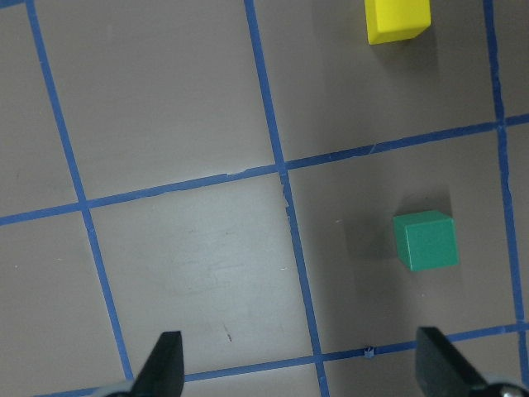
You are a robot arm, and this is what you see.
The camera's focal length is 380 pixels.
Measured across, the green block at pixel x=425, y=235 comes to 6.0 centimetres.
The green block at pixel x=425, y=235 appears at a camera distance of 38.8 centimetres.
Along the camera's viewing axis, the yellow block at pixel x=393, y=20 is 35.6 centimetres out.
